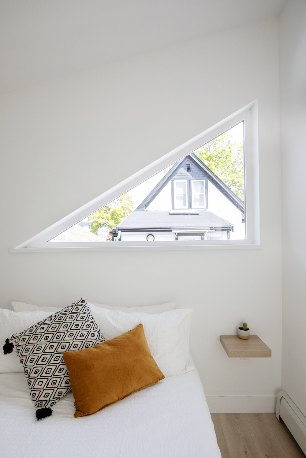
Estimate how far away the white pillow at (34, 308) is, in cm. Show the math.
Edges: (12, 307), (62, 308)
Real span ≈ 36.1 cm
Span in pixels = √((62 − 12)² + (308 − 307)²) = 50 px
Focal length ≈ 260 px
Distance from the camera = focal length × real span ÷ span in pixels = 260 × 36.1 ÷ 50 = 187.7 cm
